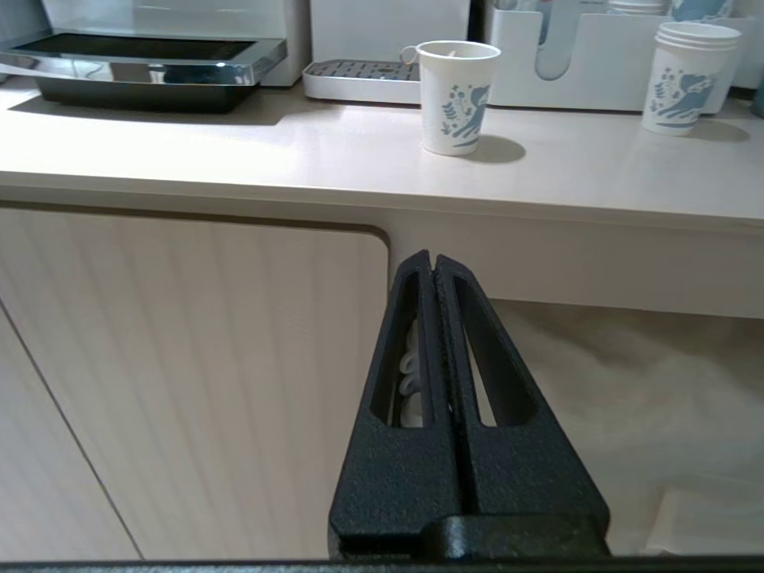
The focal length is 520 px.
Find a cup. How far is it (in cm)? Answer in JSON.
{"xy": [456, 62], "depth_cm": 43.0}
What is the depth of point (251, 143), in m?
0.503
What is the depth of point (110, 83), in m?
0.550
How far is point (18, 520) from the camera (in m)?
0.827
